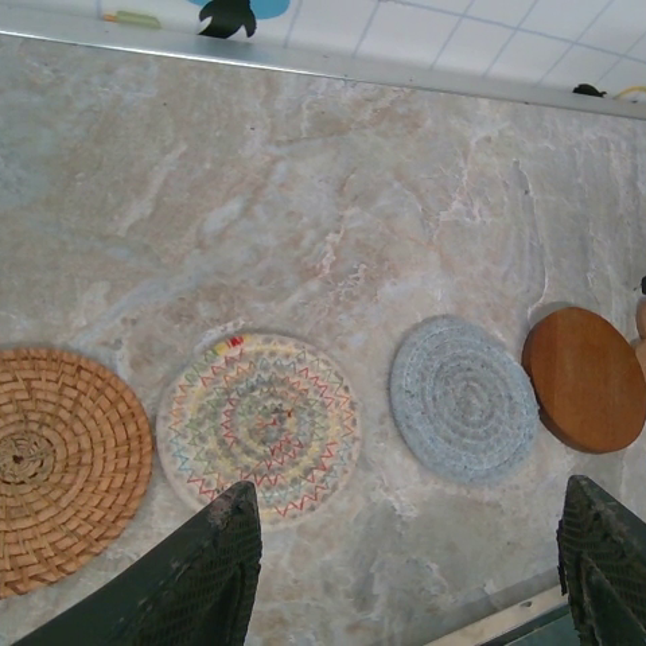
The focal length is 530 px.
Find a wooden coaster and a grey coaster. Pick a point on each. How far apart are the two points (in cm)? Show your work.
Wooden coaster: pixel (580, 362), depth ≈ 38.6 cm
Grey coaster: pixel (463, 403), depth ≈ 33.7 cm
Gap in the image plane ≈ 9.4 cm
Depth gap = 38.6 − 33.7 = 4.9 cm
Total distance = √(gap in the image plane² + depth gap²) = √(9.4² + 4.9²) = 10.6 cm
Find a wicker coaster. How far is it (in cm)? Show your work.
Position in the image: (62, 431)
Opposite edges: (63, 351), (63, 576)
Size in pixels = 576 − 351 = 225 px
Real size ≈ 10.1 cm
Depth = focal length × real size / size in pixels = 530 × 10.1 / 225 = 23.8 cm
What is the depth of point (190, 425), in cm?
26.4
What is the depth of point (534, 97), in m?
0.53
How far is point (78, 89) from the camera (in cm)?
31.5
